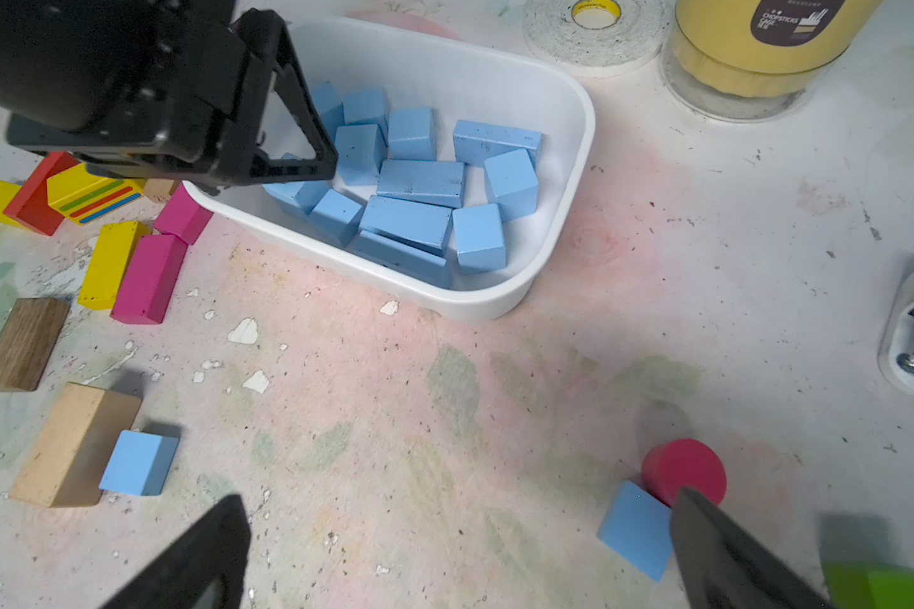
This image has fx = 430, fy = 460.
[request] Which is closer to the end-of-arm tool, the white plastic tub seen at (473, 83) or the blue block seen at (634, 528)?
1. the blue block 2. the white plastic tub
[reply] 1.
[request] Find the offset of the blue cube seen at (512, 185) from the fingertip point, expressed in the gripper frame.
1. 4 centimetres left, 1 centimetre up and 21 centimetres forward 2. 4 centimetres right, 1 centimetre up and 21 centimetres forward
[reply] 2.
